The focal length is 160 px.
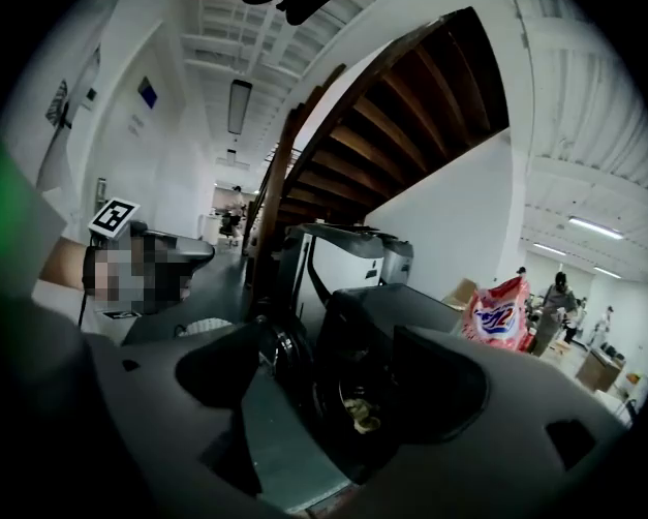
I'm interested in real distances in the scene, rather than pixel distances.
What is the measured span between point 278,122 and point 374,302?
273.4cm

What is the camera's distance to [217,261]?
263.4 centimetres

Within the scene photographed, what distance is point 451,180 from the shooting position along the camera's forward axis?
1187 mm

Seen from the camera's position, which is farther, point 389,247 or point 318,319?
point 389,247

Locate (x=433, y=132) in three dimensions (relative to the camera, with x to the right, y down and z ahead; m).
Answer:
(0.905, -1.041, 0.891)

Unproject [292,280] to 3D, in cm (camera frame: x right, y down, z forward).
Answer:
(-20.2, 13.9, 99.4)

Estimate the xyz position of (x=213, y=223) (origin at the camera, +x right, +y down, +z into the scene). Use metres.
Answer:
(-2.748, -0.872, 3.319)

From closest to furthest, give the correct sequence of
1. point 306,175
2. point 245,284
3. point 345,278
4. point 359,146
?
point 345,278 → point 359,146 → point 306,175 → point 245,284

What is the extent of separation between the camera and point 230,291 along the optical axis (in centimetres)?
181.8

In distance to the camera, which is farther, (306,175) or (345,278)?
(306,175)

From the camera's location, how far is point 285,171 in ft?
4.866

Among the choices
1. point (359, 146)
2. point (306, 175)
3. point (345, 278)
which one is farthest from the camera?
point (306, 175)

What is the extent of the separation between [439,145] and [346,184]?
3.352 ft

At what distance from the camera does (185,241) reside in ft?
0.596

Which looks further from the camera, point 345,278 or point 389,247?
point 389,247

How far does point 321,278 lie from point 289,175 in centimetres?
115.5

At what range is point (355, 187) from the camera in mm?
1698

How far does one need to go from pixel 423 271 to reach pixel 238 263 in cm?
303.6

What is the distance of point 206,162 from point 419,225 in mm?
4114

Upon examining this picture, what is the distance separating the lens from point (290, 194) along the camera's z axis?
1566 millimetres

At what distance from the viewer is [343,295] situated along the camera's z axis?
0.556 metres

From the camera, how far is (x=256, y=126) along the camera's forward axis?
1975 mm

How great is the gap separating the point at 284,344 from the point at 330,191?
149.1 cm
